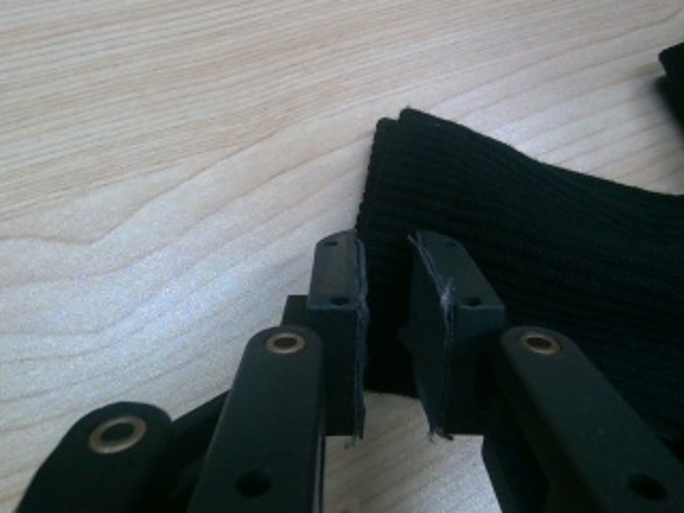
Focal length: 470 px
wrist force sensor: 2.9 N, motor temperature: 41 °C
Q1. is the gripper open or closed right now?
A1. it's partly open, with a gap between the two jaws.

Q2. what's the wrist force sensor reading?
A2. the wrist force sensor reads 2.9 N.

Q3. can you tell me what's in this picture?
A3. a black robot gripper is reaching over a piece of black ribbed fabric lying on a light wood-grain surface.

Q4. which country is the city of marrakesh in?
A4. marrakesh is in morocco.

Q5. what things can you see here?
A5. i can see a black gripper, some black ribbed fabric, a bit of something dark at the right edge and a pale wood-grain surface.

Q6. i need the depth for pixel [424, 358]
Roughly is fine.
A6. Approx. 85mm.

